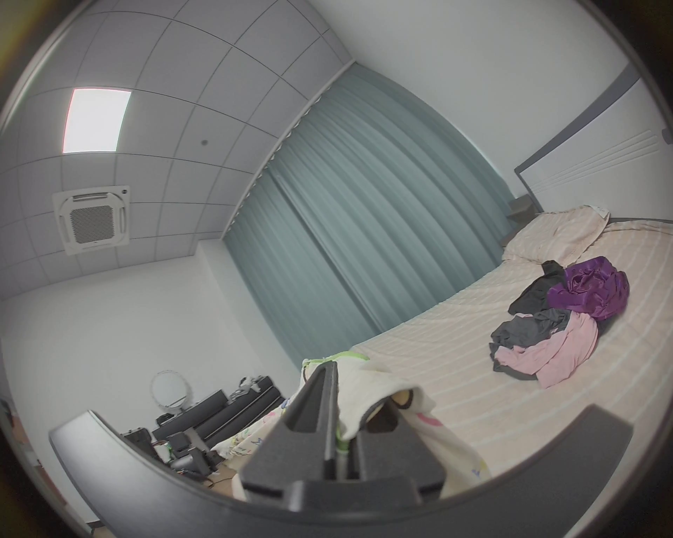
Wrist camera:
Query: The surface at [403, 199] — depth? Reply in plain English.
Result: The depth is 1.53 m.
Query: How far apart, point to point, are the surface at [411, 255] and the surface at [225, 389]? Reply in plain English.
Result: Best guess: 2.86 m.
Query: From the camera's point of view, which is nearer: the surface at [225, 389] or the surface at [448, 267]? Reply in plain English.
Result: Pretty sure it's the surface at [448, 267].
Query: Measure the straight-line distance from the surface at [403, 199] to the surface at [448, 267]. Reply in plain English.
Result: Roughly 0.73 m in a straight line.
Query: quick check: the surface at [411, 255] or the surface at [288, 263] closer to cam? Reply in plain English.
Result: The surface at [411, 255].
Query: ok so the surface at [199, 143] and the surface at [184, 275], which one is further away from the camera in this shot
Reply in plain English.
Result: The surface at [184, 275] sits farther back.
